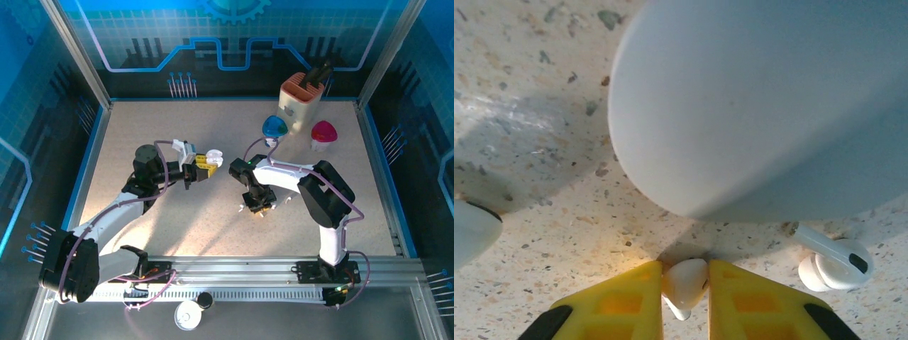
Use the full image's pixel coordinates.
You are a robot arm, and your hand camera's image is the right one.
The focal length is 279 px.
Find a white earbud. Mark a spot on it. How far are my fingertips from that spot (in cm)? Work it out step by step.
Where the fingertips would meet: at (686, 275), depth ≈ 9.3 cm
White earbud: at (685, 281), depth ≈ 8.6 cm
Forward = object depth − fingertip depth = 8.6 − 9.3 = -0.7 cm
Right of the fingertips ≈ 0.0 cm
Down from the fingertips ≈ -0.1 cm
Total distance = √(forward² + right² + down²) = √((-0.7)² + 0.0² + (-0.1)²) = 0.7 cm
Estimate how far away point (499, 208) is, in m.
0.073
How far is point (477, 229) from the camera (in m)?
0.065
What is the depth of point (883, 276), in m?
0.113
